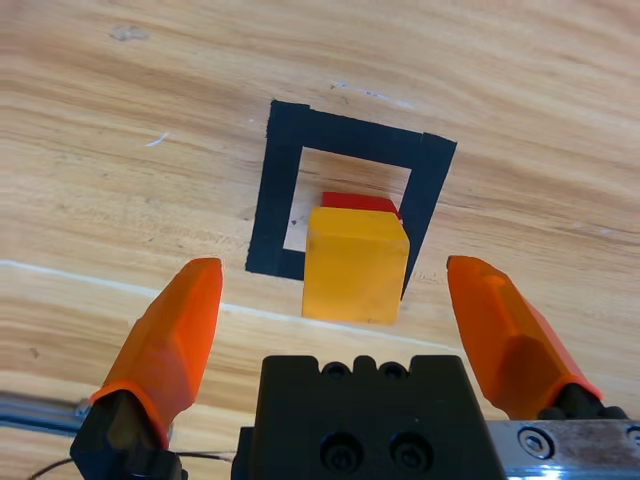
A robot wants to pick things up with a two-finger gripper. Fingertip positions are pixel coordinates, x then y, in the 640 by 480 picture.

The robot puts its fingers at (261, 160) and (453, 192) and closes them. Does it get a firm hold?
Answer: No

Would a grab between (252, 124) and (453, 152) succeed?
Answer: No

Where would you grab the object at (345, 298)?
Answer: [[284, 247], [414, 254]]

